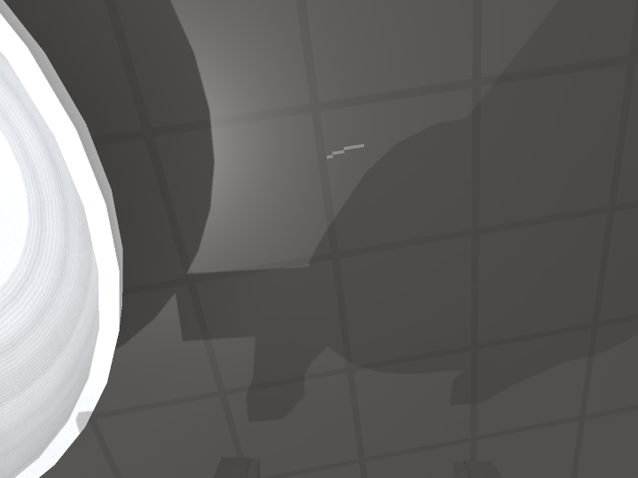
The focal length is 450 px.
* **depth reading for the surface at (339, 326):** 0.124 metres.
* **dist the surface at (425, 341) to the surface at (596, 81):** 0.078 metres.
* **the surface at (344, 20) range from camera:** 0.094 metres.
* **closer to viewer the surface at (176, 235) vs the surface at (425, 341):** The surface at (176, 235).
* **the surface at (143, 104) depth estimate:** 0.096 metres.
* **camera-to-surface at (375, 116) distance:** 0.102 metres.
